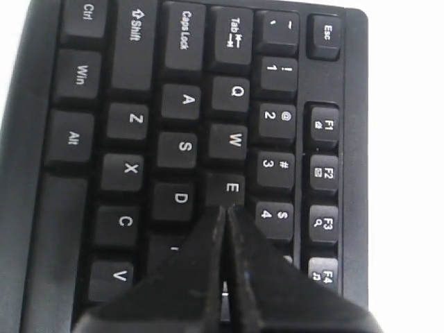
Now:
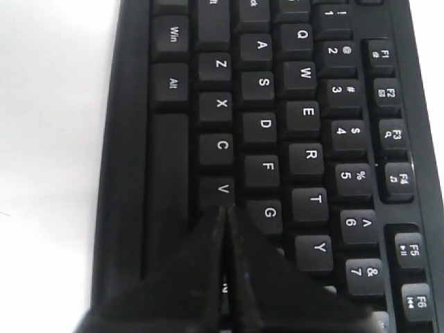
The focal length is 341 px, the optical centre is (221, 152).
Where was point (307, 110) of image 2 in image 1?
[230, 186]
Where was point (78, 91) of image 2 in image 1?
out of view
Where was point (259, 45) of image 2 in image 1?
[185, 100]
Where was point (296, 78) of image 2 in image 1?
[223, 144]
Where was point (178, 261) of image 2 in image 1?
on the gripper
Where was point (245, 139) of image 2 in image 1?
[153, 215]
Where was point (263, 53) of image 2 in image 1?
[188, 110]
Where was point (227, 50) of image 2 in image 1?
[146, 101]
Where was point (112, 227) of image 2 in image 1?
out of view
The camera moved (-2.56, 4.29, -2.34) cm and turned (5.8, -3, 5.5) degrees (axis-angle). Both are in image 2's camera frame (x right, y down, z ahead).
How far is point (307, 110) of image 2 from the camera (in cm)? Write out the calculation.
Same point in image 1: (230, 186)
Lens distortion: small
Corrected for the turn = (230, 186) rotated by (-5.8, 3, -5.5) degrees = (253, 220)
Disparity in y = 220 - 110 = 110 px
Pixels from centre = 220 - 152 = 68 px
Depth = (focal length * move down - pixels from centre * move ahead) / disparity = (341 * 4.29 - 68 * (-2.34)) / 110 = (1462.89 - (-159.12)) / 110 = 1622.01 / 110 = 14.7 cm
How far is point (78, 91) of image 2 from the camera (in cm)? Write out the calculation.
Same point in image 1: out of view, so can't triangulate
Depth by eye ≈ 16.6 cm
